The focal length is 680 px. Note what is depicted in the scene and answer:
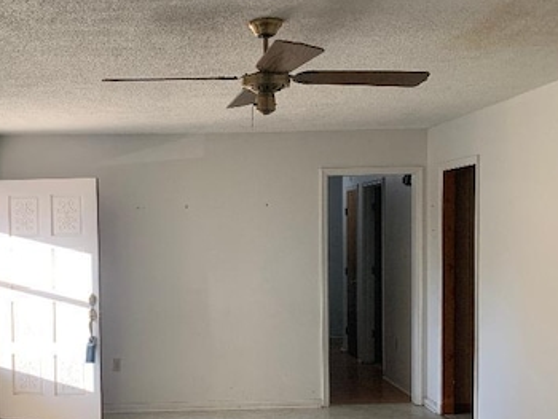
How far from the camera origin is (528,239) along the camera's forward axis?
422 cm

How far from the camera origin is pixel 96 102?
4050 millimetres

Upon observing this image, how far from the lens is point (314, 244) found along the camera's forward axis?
570cm

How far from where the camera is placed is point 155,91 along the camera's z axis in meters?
3.80

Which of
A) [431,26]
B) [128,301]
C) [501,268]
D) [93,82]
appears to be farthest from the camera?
[128,301]

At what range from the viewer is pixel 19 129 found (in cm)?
505

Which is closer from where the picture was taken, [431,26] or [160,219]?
[431,26]

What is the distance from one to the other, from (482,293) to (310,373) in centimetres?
158

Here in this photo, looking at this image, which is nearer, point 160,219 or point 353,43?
point 353,43

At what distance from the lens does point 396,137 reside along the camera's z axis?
5.81 meters

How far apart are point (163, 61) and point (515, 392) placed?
114 inches

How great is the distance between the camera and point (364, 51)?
3158 mm

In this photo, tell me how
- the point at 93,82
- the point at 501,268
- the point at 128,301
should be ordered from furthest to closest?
the point at 128,301
the point at 501,268
the point at 93,82

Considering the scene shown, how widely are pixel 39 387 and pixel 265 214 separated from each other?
2.27 meters

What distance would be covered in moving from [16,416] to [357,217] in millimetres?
4310

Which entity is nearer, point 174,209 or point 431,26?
point 431,26

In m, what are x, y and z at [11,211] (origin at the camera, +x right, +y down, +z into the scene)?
(-2.03, 0.00, 5.03)

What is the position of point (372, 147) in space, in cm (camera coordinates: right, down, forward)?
(74, -49, 578)

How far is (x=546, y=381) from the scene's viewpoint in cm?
396

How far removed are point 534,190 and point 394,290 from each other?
8.45 ft

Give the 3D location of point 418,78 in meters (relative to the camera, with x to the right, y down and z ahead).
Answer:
(0.52, -0.49, 2.73)

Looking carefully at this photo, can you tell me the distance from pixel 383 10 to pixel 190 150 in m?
3.19

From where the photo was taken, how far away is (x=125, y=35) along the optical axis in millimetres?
2725
